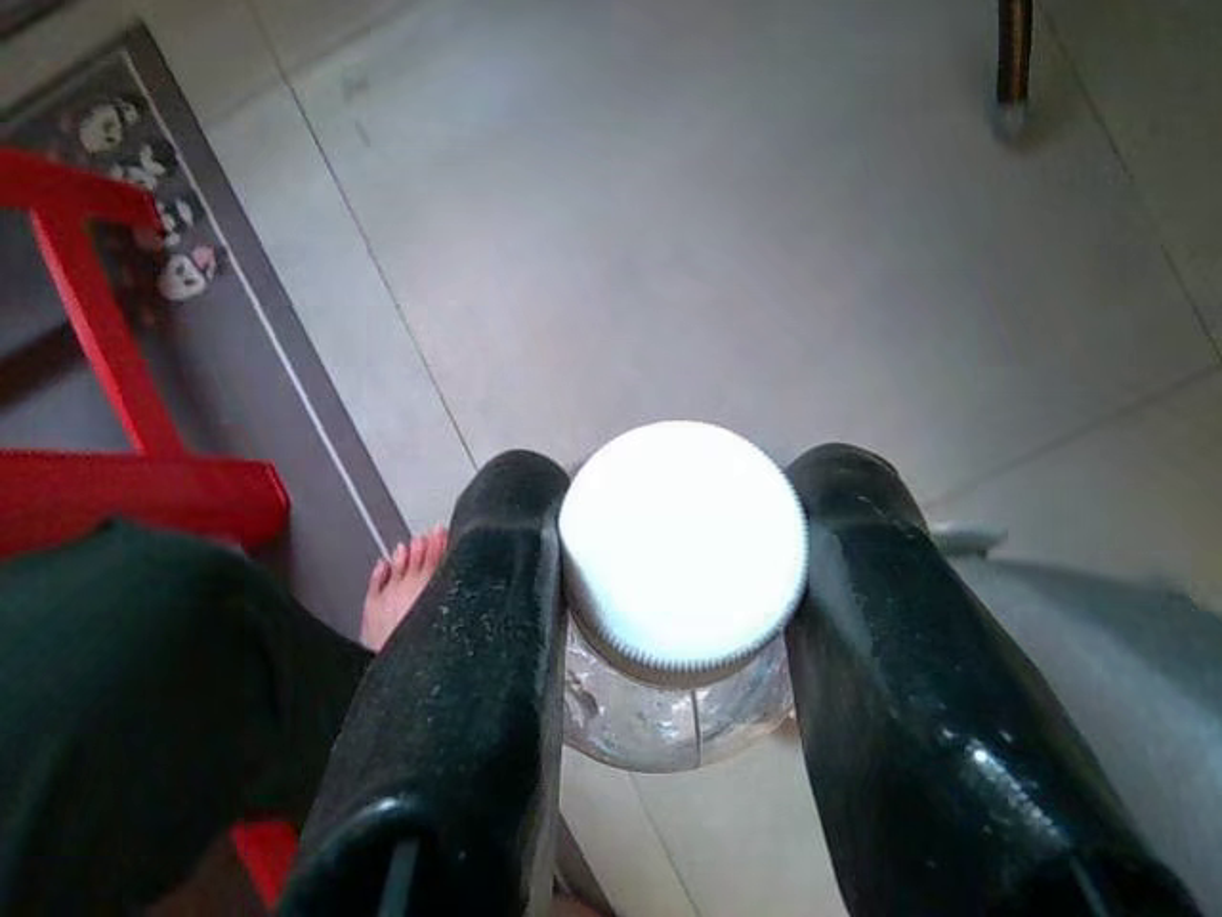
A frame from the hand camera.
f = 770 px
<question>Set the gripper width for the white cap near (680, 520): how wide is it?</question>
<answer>Around 1.0 in.</answer>
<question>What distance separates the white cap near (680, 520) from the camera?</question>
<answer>Around 3.2 in.</answer>
